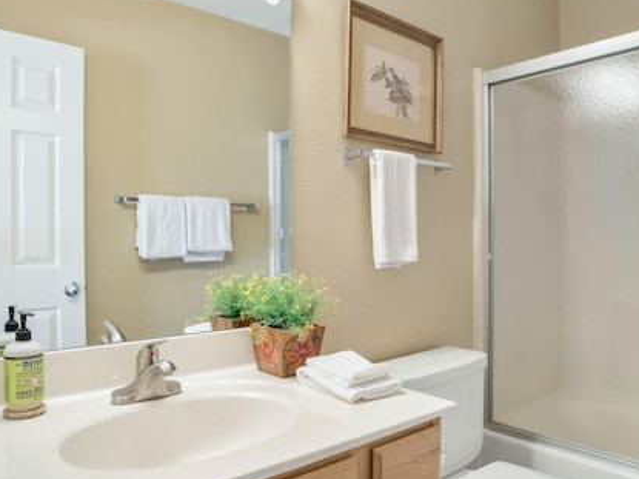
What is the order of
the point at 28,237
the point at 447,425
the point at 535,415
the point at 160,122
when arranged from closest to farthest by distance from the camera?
the point at 28,237, the point at 160,122, the point at 447,425, the point at 535,415

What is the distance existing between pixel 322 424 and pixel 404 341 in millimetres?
901

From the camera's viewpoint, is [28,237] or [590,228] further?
[590,228]

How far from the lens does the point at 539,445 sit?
1879 millimetres

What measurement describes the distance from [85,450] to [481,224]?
5.36 ft

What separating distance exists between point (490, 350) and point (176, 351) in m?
1.36

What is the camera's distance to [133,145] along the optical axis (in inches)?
47.5

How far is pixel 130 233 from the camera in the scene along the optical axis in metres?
1.20

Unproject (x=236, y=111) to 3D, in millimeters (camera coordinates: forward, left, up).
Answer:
(1374, 223, 345)

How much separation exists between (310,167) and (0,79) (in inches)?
30.4

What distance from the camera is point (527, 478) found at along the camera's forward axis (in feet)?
4.70

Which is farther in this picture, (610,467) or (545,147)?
(545,147)

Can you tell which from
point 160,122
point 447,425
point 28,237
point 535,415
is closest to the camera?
point 28,237

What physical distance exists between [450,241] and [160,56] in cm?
123

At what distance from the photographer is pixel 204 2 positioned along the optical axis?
1.34m

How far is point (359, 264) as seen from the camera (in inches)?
63.8

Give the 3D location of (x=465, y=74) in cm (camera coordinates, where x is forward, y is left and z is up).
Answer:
(202, -59, 66)

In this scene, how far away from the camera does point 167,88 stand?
127 cm

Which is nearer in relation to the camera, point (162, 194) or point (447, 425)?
point (162, 194)

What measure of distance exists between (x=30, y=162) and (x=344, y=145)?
86cm

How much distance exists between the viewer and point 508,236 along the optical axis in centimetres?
208

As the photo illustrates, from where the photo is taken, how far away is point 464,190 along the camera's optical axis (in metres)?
2.01

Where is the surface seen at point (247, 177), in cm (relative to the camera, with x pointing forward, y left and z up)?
(139, 20, 17)
